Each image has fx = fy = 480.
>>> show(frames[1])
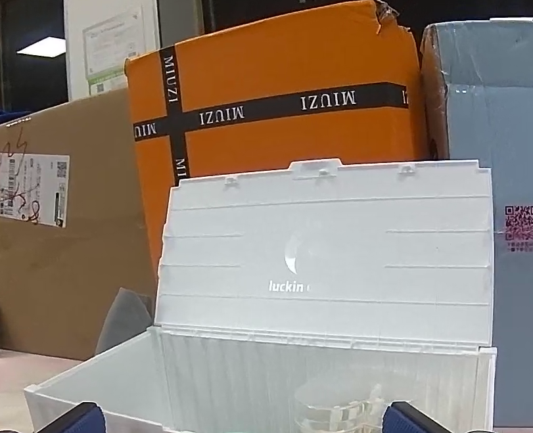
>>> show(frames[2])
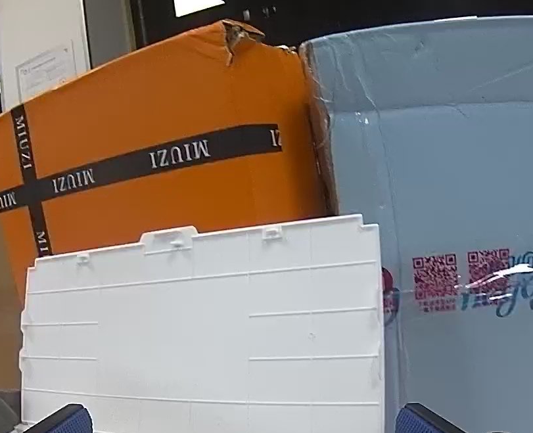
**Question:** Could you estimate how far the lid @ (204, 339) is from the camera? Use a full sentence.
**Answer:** The distance from the camera to the lid @ (204, 339) is 0.22 m.

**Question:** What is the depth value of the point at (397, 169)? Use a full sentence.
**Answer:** The estimated depth of the point at (397, 169) from the camera is 0.25 m.

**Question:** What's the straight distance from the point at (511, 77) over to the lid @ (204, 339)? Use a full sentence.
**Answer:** From the point at (511, 77) to the lid @ (204, 339) it is 0.21 m.

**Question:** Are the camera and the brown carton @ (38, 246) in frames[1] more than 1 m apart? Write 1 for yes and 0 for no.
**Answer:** 0

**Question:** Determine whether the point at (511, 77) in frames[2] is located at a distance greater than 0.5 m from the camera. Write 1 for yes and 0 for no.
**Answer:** 0

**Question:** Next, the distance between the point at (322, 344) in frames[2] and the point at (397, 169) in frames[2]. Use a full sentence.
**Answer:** Measured point to point, the point at (322, 344) in frames[2] and the point at (397, 169) in frames[2] are 0.10 m apart.

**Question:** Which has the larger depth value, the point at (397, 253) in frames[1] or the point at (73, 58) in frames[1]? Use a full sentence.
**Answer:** Of the point at (397, 253) in frames[1] and the point at (73, 58) in frames[1], the one farther from the camera is the point at (73, 58) in frames[1].

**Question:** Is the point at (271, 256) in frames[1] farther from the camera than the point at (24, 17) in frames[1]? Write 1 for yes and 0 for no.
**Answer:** 0

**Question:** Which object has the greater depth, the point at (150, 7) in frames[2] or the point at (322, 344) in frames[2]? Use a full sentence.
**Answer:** Of the point at (150, 7) in frames[2] and the point at (322, 344) in frames[2], the more distant from the viewpoint is the point at (150, 7) in frames[2].

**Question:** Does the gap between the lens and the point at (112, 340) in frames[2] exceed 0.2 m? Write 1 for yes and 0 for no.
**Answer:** 1

